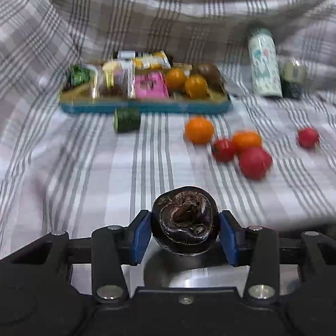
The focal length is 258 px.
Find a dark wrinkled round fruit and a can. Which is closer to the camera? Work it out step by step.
Dark wrinkled round fruit: at (184, 224), depth: about 13.6 cm
Can: at (294, 78), depth: about 55.6 cm
Depths: 13.6 < 55.6
Closer to the camera: dark wrinkled round fruit
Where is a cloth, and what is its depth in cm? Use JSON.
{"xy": [12, 138], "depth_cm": 32.1}
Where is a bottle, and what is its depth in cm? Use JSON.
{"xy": [264, 67], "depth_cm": 53.9}
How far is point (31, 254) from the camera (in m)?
0.075
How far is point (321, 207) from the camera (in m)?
0.291
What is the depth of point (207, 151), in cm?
36.0
